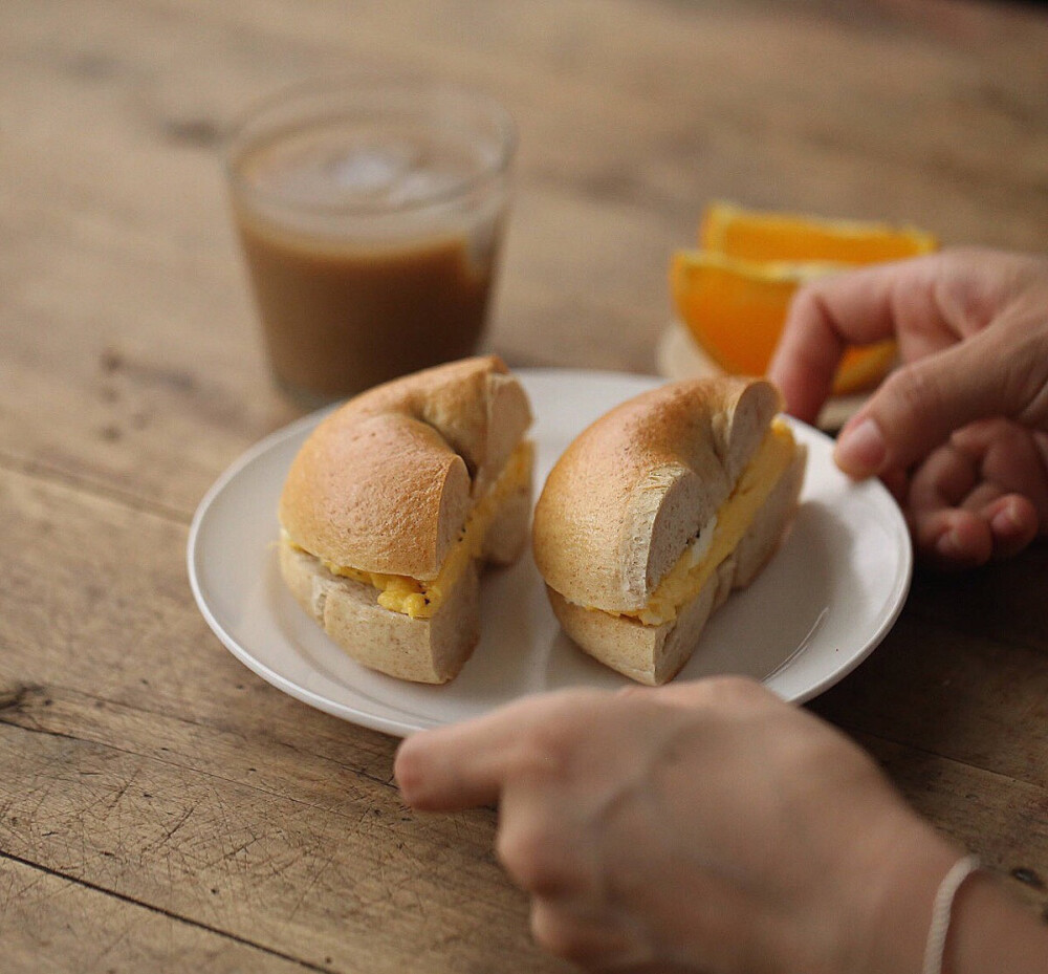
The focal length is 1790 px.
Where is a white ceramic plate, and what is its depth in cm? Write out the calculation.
Position in the image: (519, 621)
Opposite edges: (194, 594), (907, 579)
Apparent span = sqrt((907 - 194)^2 + (594 - 579)^2) = 713 px
Actual span ≈ 19.0 cm
Depth = focal length * actual span / apparent span = 1790 * 19.0 / 713 = 47.7 cm
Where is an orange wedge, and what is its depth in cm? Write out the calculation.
Position in the image: (770, 277)
Opposite edges: (672, 291), (936, 247)
Apparent span = sqrt((936 - 672)^2 + (291 - 247)^2) = 268 px
Actual span ≈ 9.1 cm
Depth = focal length * actual span / apparent span = 1790 * 9.1 / 268 = 60.8 cm
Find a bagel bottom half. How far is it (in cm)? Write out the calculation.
Position in the image: (693, 614)
Opposite edges: (601, 661), (802, 480)
Apparent span = sqrt((802 - 601)^2 + (661 - 480)^2) = 270 px
Actual span ≈ 7.0 cm
Depth = focal length * actual span / apparent span = 1790 * 7.0 / 270 = 46.4 cm
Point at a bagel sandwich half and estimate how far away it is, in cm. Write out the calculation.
Position in the image: (410, 513)
Opposite edges: (353, 657), (470, 359)
Apparent span = sqrt((470 - 353)^2 + (657 - 359)^2) = 320 px
Actual span ≈ 8.3 cm
Depth = focal length * actual span / apparent span = 1790 * 8.3 / 320 = 46.4 cm
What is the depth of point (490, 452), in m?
0.490
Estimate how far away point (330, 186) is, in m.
0.582
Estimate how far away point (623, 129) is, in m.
0.766
